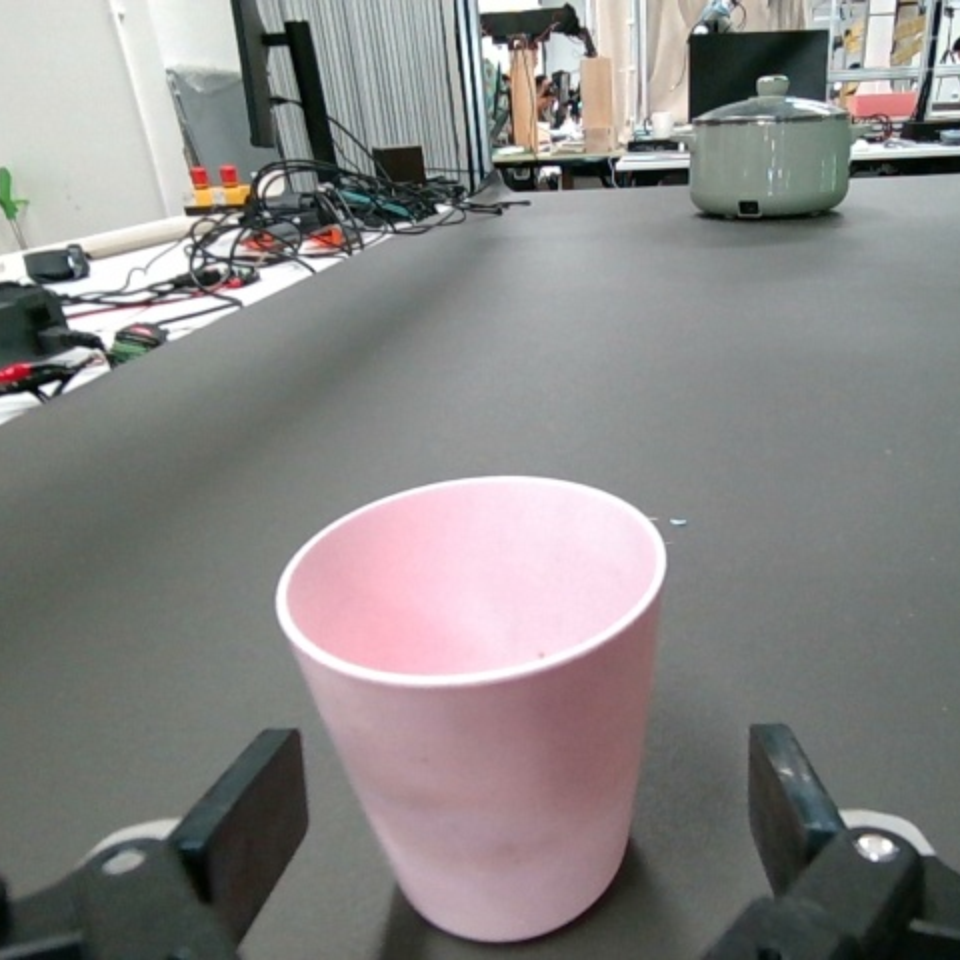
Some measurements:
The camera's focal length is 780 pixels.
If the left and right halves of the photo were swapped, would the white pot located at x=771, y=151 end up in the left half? yes
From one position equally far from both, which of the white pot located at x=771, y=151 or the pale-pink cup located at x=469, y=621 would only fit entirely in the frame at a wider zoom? the white pot
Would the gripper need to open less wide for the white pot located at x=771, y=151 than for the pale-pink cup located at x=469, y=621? no
